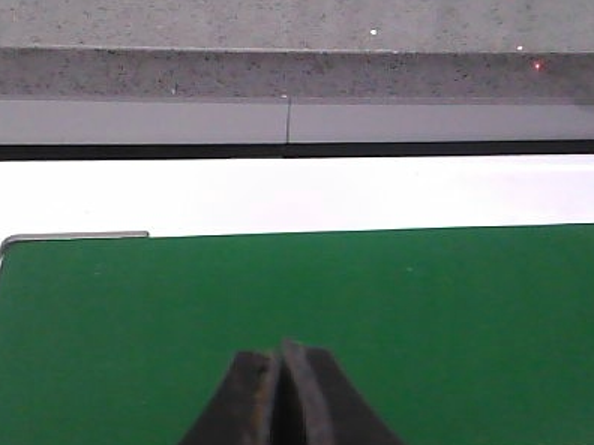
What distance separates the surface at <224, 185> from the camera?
56.4 centimeters.
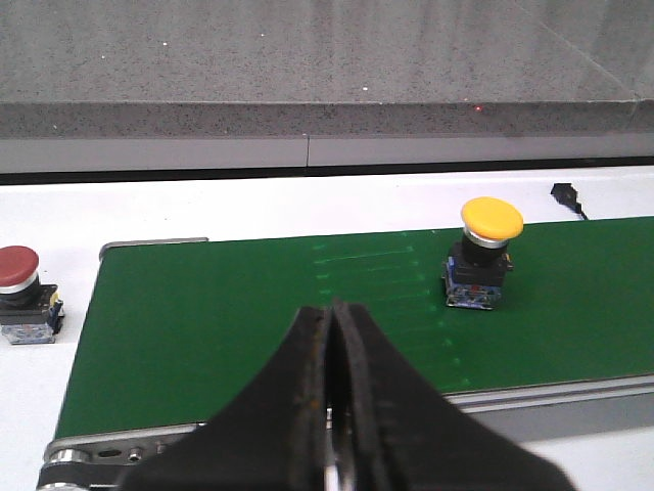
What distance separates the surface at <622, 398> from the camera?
35.0 centimeters.
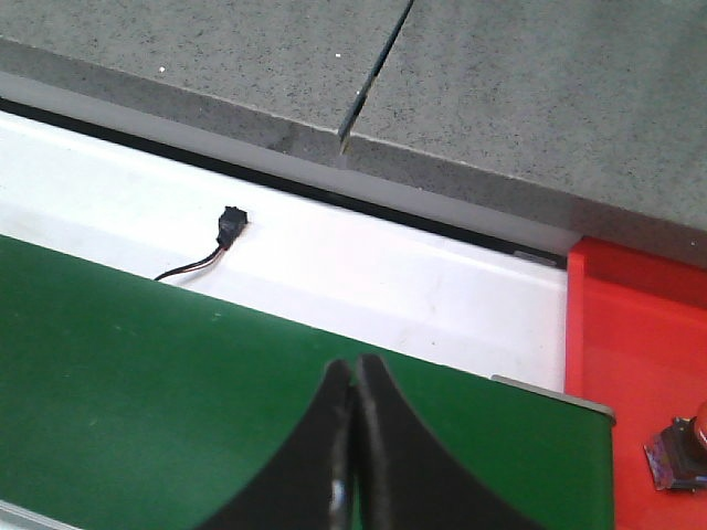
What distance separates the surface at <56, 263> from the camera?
36.7 centimeters.
